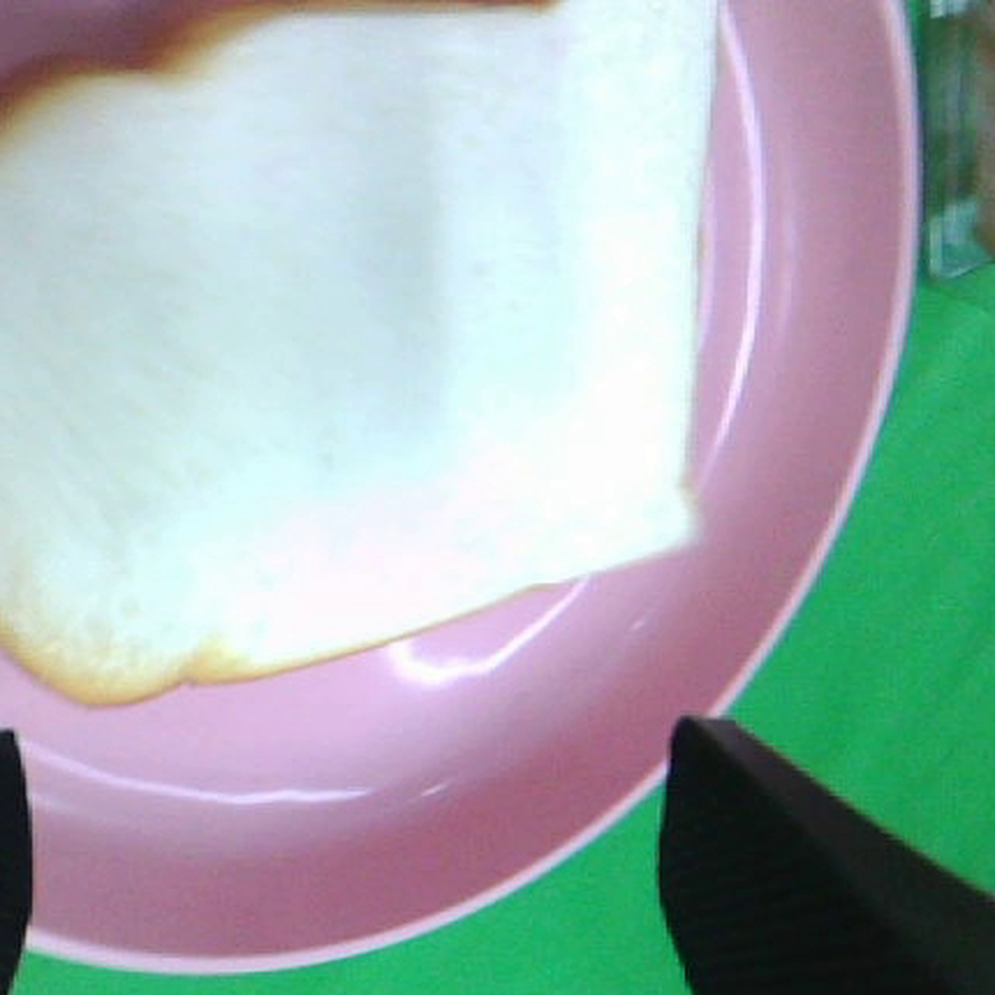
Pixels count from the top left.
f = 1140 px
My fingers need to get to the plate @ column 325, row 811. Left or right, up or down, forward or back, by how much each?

left: 0.1 inches, down: 2.2 inches and forward: 3.0 inches

